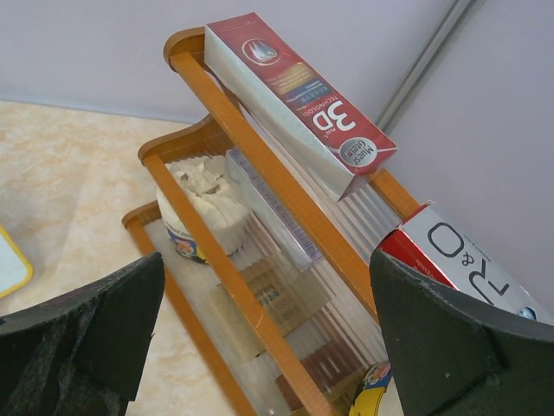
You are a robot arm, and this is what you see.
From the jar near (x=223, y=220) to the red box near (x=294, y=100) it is 19.9 cm.
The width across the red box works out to 6.5 cm.
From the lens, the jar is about 42.6 cm away.
